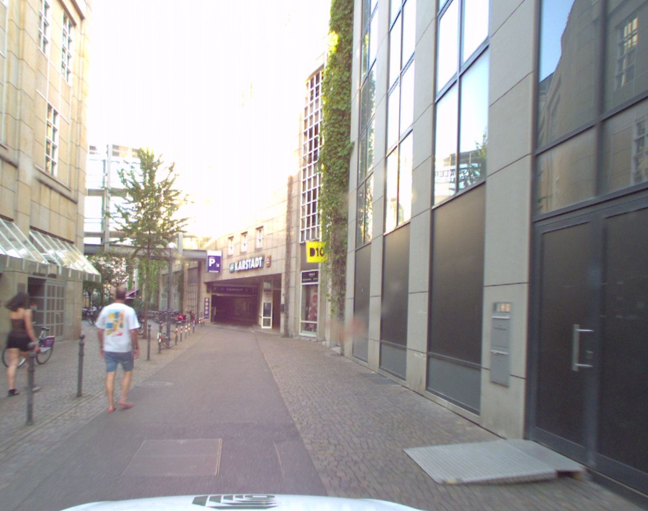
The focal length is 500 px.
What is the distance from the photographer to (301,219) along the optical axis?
998 inches

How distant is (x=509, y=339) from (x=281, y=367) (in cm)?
724

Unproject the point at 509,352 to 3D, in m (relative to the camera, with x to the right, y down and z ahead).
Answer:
(2.00, 1.11, 6.10)

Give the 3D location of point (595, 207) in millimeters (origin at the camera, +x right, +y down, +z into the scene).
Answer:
(2245, -372, 4941)

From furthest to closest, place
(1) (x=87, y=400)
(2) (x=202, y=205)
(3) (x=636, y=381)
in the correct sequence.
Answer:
(2) (x=202, y=205)
(1) (x=87, y=400)
(3) (x=636, y=381)

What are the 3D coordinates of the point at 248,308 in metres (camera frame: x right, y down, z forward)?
(-6.81, 4.49, 42.92)

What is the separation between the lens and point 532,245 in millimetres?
5903

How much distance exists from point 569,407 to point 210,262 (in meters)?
30.7

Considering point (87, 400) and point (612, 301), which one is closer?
point (612, 301)

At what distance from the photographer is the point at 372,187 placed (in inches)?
518

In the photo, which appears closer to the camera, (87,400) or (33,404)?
(33,404)

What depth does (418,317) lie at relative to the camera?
9169 mm

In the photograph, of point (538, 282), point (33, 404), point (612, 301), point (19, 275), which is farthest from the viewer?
point (19, 275)

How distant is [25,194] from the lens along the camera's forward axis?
14.1m

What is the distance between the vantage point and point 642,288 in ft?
14.2

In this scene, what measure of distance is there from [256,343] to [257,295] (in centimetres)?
1946

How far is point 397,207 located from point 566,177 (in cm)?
502

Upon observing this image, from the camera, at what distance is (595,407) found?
476 centimetres

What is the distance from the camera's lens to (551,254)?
216 inches

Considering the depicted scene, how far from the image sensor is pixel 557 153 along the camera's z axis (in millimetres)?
5959

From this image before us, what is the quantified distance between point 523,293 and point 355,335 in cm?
880

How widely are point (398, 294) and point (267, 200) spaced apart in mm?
19081

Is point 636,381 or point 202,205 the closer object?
point 636,381
